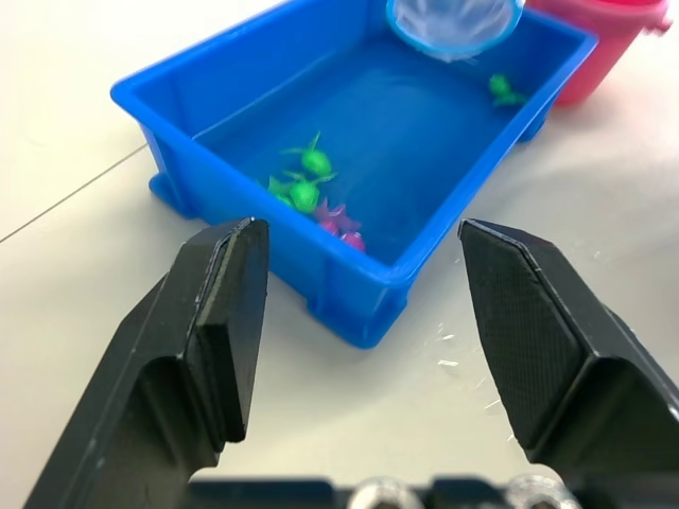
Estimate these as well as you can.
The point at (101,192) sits 27.2 cm from the camera.
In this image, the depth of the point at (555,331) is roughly 6.0 cm.
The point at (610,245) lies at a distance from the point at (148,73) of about 32.0 cm.
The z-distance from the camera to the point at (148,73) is 22.0 cm.
